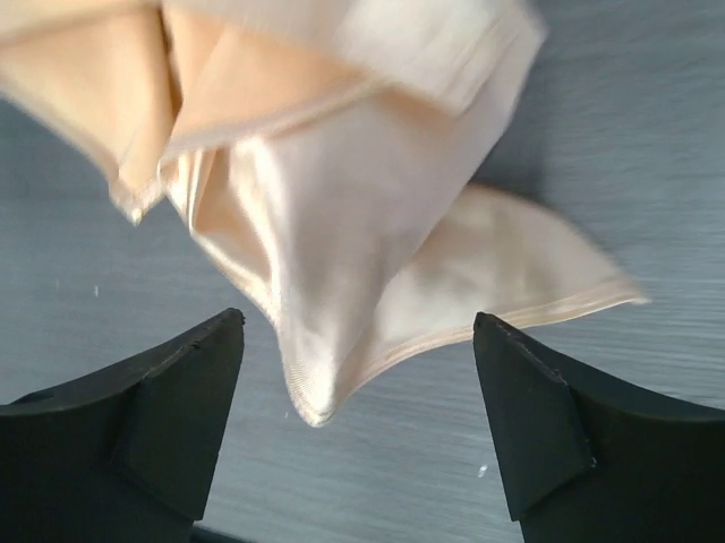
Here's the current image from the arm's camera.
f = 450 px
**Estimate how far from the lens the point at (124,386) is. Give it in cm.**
The point at (124,386) sits about 8.3 cm away.

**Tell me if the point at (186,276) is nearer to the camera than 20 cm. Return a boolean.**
False

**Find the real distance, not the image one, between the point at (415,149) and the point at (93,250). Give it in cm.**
Estimated: 21.7 cm.

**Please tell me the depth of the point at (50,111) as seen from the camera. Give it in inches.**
Somewhere near 8.9 in.

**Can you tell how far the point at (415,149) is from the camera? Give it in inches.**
Around 6.3 in.

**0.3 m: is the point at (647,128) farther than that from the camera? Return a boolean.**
False

